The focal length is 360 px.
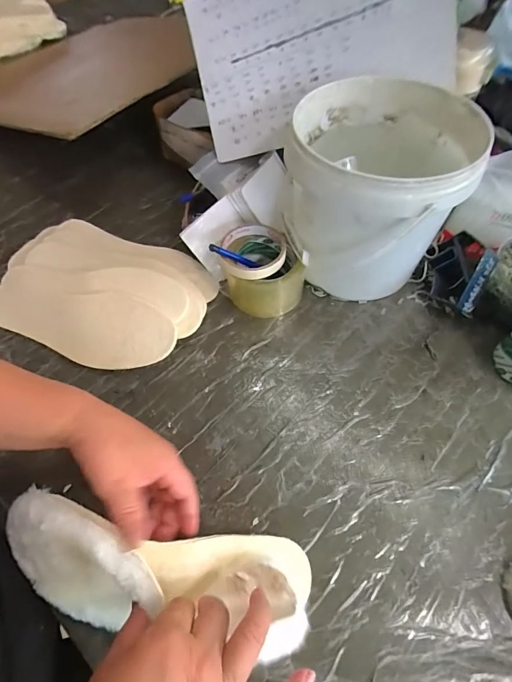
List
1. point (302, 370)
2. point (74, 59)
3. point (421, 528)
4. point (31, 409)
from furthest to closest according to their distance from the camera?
point (74, 59) > point (302, 370) > point (421, 528) > point (31, 409)

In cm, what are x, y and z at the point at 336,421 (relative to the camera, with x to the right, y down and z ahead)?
(9.3, 9.3, 42.0)

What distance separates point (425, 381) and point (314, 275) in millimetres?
195

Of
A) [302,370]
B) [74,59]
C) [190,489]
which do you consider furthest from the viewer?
[74,59]

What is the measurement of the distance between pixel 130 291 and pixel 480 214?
45.4 cm

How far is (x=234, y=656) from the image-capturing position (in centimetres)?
22.1

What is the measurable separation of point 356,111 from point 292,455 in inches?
17.22

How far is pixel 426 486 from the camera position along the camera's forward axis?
381mm

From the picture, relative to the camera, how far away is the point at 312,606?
0.327 metres

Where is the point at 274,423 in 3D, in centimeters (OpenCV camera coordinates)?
(2.2, 9.4, 41.9)

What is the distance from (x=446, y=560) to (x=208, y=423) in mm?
273

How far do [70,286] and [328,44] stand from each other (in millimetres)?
459

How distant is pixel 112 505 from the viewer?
0.282 meters

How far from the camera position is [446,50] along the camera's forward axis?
435mm

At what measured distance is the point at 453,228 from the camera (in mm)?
485

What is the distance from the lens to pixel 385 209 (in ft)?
1.193

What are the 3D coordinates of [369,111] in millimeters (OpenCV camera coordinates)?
(147, -298, 472)

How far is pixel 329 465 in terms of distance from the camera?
0.393 m

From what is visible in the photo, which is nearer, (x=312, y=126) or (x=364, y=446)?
(x=364, y=446)

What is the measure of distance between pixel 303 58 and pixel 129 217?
0.349m

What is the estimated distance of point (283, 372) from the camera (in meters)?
0.455

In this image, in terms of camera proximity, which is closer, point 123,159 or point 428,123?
point 428,123

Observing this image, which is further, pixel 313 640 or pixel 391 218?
pixel 391 218
